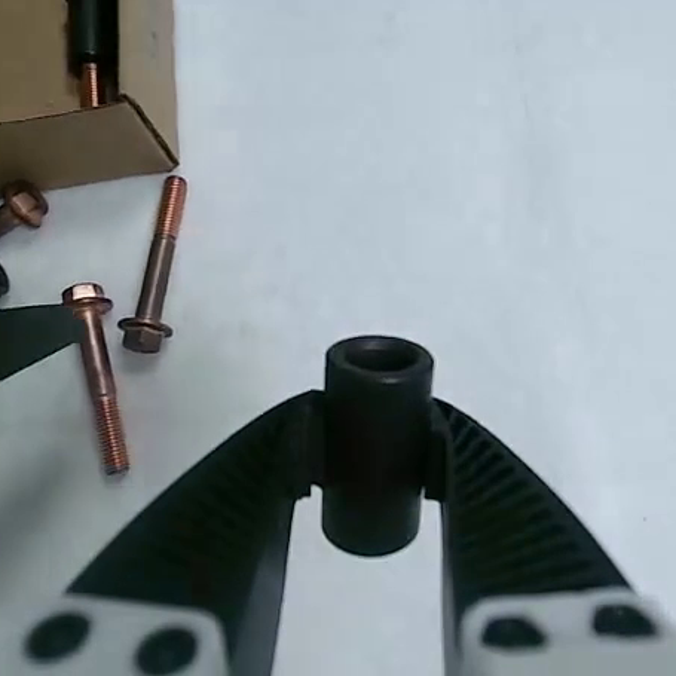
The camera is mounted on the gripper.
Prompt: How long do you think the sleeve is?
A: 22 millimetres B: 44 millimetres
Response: B

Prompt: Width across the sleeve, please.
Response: 21 millimetres

